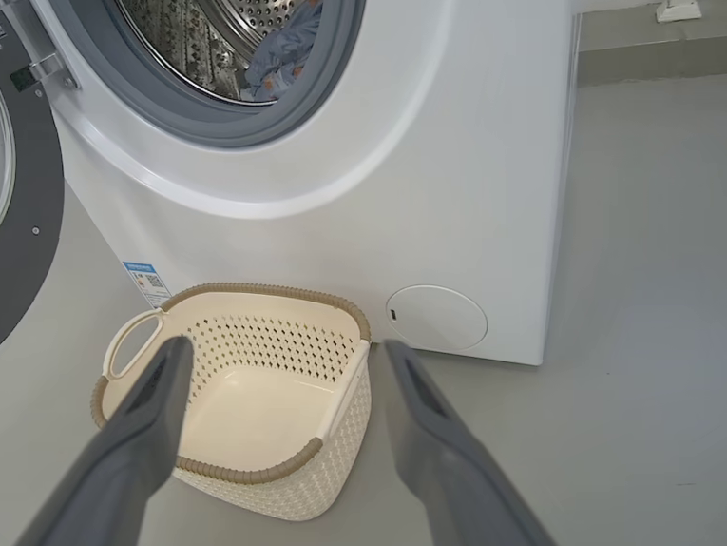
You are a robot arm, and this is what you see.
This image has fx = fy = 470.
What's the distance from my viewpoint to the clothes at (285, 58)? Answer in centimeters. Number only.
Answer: 57.2
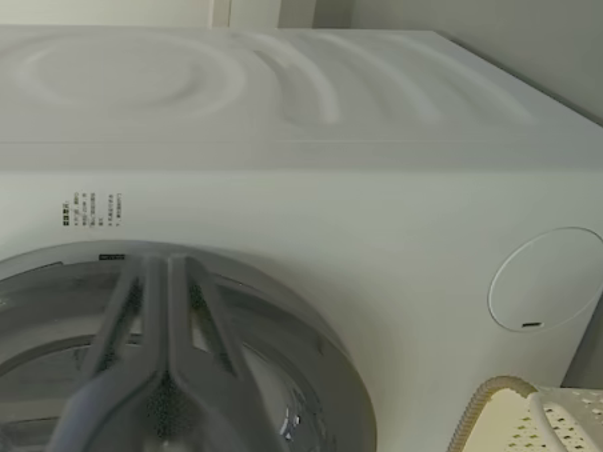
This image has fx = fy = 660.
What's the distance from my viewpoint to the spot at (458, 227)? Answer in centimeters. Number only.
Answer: 54.9
